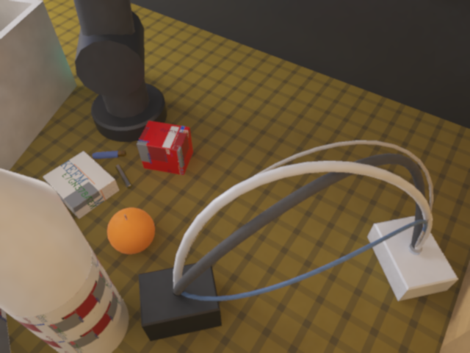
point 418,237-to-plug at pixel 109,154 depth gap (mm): 153
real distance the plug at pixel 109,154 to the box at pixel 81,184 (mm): 80
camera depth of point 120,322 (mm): 449
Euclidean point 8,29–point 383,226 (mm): 608
